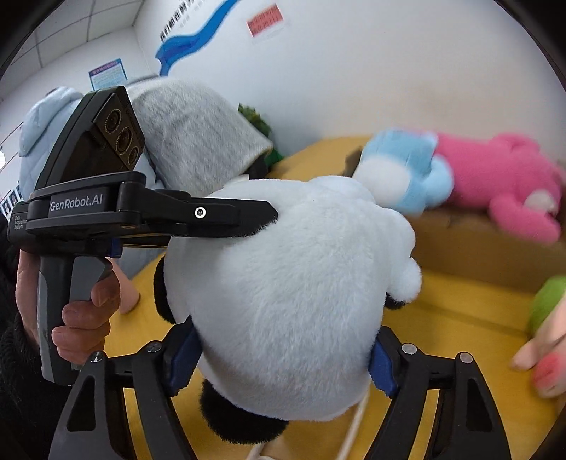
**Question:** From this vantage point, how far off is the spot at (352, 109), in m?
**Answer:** It's 0.78 m away.

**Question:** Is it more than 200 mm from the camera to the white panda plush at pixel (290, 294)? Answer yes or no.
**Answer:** no

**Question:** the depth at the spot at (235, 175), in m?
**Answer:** Estimated at 0.57 m.

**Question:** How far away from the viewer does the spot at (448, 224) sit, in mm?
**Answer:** That's 165 mm.

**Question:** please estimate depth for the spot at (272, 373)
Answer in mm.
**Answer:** Estimated at 83 mm.

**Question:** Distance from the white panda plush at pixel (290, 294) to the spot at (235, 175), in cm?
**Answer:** approx 55 cm

